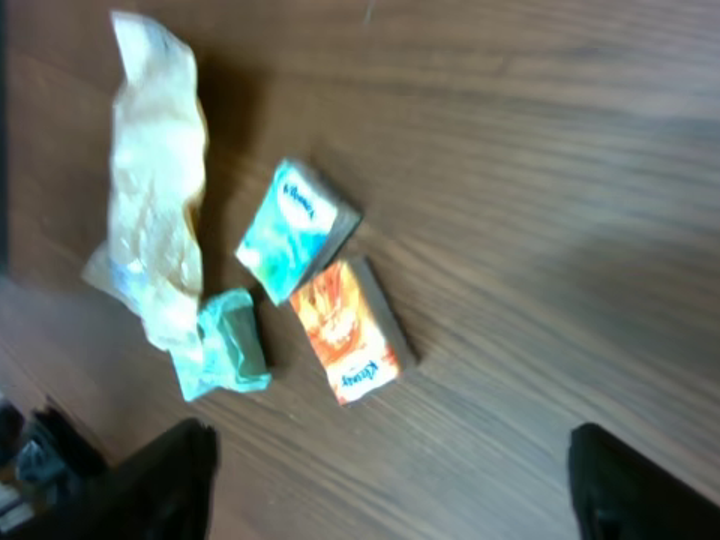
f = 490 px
[INFO] the spot at [393, 366] vs the spot at [617, 89] closest: the spot at [617, 89]
[INFO] nearer to lens (the spot at [272, 491] / the spot at [0, 246]): the spot at [272, 491]
[INFO] distance between the spot at [84, 47] and the spot at [393, 366]: 39.2 cm
